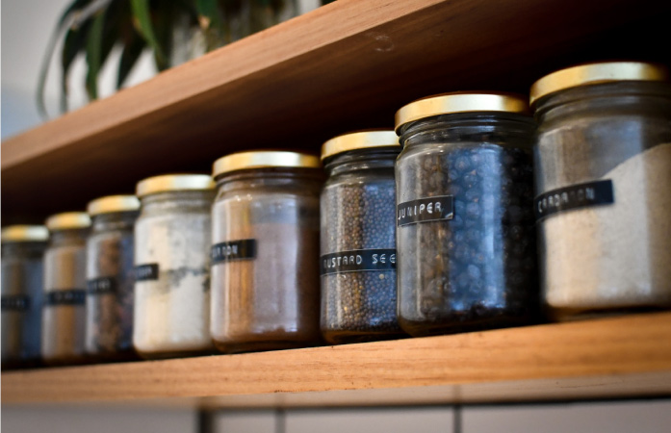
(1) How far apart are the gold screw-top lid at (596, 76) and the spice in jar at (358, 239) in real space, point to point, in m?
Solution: ~0.15 meters.
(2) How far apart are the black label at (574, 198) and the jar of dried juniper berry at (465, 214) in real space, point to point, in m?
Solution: ~0.06 meters.
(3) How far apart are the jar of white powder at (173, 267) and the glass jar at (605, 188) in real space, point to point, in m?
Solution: ~0.30 meters.
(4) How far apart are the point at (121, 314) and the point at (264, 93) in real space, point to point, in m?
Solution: ~0.19 meters.
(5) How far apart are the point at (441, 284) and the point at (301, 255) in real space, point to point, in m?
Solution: ~0.13 meters.
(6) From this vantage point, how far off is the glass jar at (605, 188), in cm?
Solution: ~54 centimeters.
